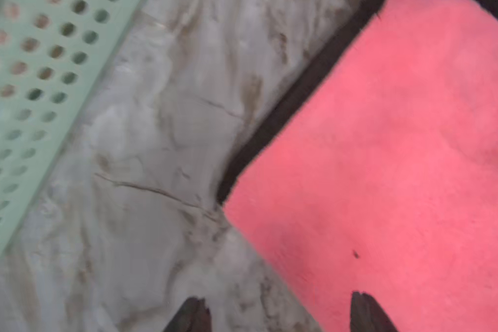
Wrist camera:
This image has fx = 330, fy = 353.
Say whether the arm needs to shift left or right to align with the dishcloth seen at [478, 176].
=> right
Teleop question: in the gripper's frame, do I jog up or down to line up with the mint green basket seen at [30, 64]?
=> up
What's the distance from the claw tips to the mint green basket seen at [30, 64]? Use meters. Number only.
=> 0.179
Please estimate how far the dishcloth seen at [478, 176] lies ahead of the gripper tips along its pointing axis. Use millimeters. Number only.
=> 51
